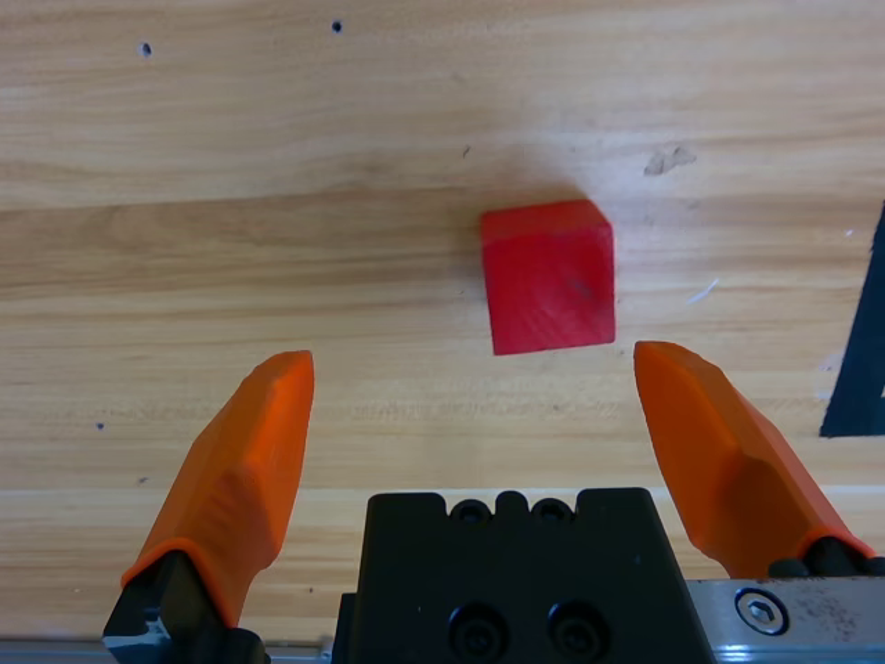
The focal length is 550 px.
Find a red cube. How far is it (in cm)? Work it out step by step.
Pixel: (548, 255)
Opposite edges: (485, 284), (613, 269)
Size in pixels = √((613 − 485)² + (284 − 269)²) = 129 px
True size ≈ 3.9 cm
Depth = focal length × true size ÷ size in pixels = 550 × 3.9 ÷ 129 = 16.6 cm
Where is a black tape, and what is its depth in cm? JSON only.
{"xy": [855, 414], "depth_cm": 22.8}
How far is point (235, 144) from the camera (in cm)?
19.7
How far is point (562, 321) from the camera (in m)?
0.174
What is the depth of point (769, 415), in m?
0.231
